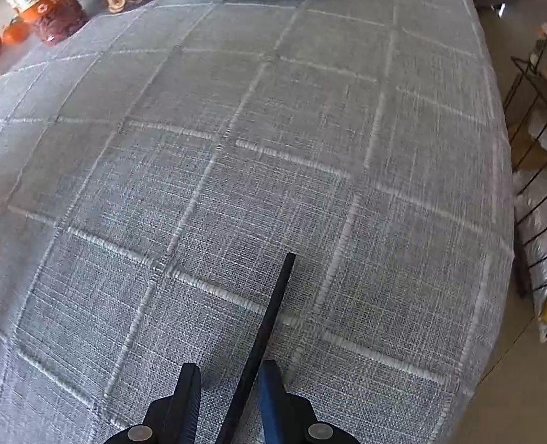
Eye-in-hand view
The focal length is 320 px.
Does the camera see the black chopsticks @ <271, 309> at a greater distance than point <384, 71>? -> no
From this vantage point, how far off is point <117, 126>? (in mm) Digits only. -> 173
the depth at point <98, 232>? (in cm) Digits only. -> 14.5
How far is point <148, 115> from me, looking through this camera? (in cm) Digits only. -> 17.3
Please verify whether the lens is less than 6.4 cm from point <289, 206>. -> no
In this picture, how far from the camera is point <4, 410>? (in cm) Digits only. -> 10.7
